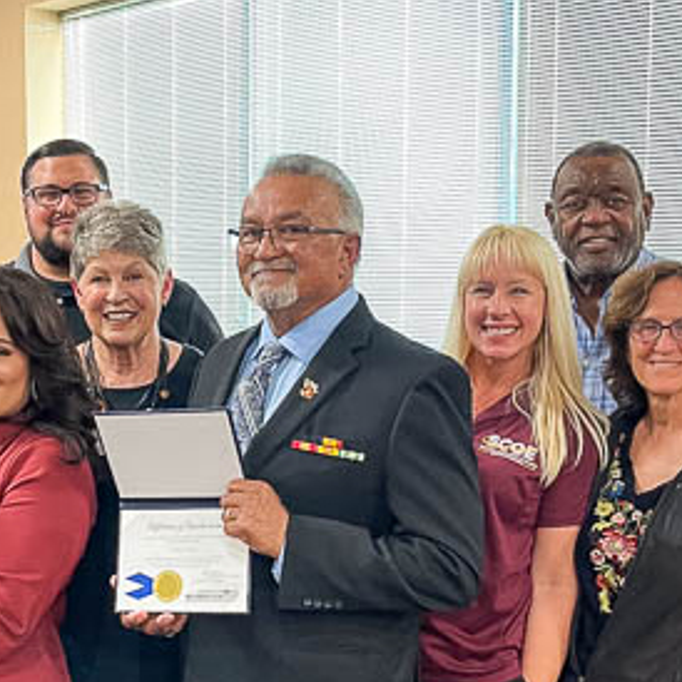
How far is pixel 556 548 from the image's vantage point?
7.64 feet

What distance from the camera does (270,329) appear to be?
2149mm

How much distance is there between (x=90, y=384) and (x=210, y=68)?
3.70m

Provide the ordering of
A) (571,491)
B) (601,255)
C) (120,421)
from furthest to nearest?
(601,255)
(571,491)
(120,421)

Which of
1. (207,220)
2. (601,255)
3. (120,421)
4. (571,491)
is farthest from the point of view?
(207,220)

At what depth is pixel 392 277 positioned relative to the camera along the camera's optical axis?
16.5 ft

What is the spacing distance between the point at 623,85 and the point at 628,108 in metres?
0.08

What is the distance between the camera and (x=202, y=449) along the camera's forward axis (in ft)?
6.18

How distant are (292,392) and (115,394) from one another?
544 mm

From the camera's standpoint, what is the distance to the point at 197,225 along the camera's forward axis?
5.78 m

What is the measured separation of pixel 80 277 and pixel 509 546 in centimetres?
94

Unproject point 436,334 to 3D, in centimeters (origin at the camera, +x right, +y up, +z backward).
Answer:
(36, 2, -492)

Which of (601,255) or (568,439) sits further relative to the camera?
(601,255)

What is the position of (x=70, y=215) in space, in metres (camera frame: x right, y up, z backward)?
(-0.67, 0.31, -3.11)

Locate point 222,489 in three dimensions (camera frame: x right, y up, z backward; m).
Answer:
(-0.18, -0.23, -1.93)

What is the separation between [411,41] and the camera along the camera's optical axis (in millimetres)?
4890

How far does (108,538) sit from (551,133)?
269 cm

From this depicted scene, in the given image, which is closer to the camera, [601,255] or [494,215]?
[601,255]

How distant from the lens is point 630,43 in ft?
13.9

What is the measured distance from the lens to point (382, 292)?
5061 millimetres

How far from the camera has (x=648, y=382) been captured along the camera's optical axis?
225 centimetres

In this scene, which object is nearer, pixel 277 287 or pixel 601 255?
pixel 277 287

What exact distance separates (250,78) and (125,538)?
3818 mm
